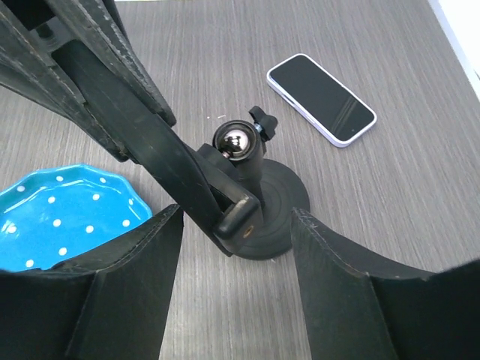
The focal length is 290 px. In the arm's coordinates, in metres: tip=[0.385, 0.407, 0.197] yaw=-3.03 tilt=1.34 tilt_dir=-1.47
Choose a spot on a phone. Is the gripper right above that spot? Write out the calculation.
Phone: pixel (316, 94)
Spot straight below the gripper: (235, 215)
Offset right in the image ≈ 0.112 m
Offset up in the image ≈ 0.231 m
Image right, in the arm's axes = (cos(yaw), sin(yaw)) = (cos(-3.03), sin(-3.03)) = (-0.994, -0.111)
Image up, in the arm's axes = (-sin(yaw), cos(yaw)) = (0.111, -0.994)
Move = offset right × image right + offset up × image up = 0.112 × (-0.994, -0.111) + 0.231 × (0.111, -0.994) = (-0.086, -0.242) m
Target = tip + move = (0.385, 0.407) + (-0.086, -0.242) = (0.299, 0.165) m
Distance to move = √((-0.086)² + (-0.242)²) = 0.257 m
Lined up (within 0.02 m)? 0.257 ≥ 0.02, so no
